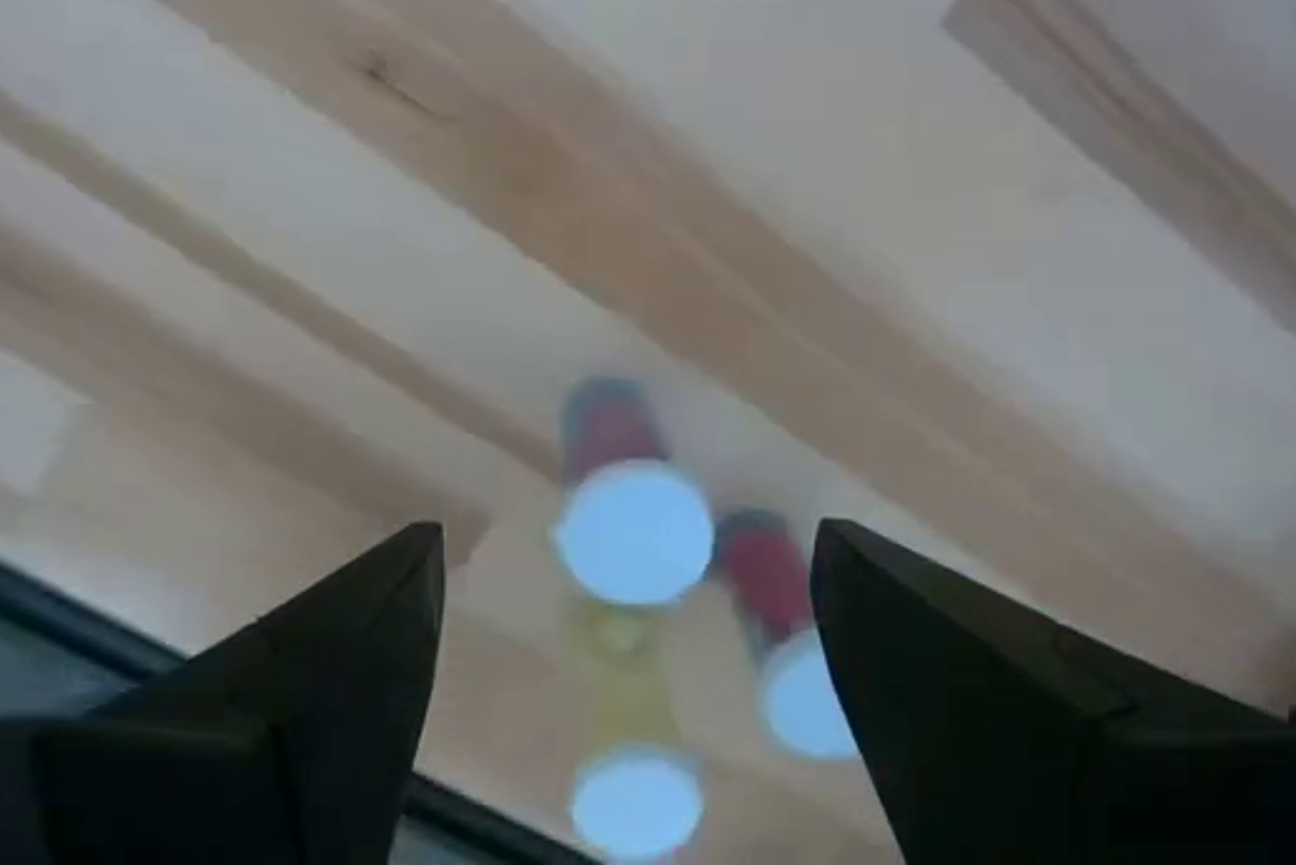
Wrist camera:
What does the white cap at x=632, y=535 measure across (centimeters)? 2.7 cm.
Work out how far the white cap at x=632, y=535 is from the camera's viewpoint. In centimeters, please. 14.2 cm.
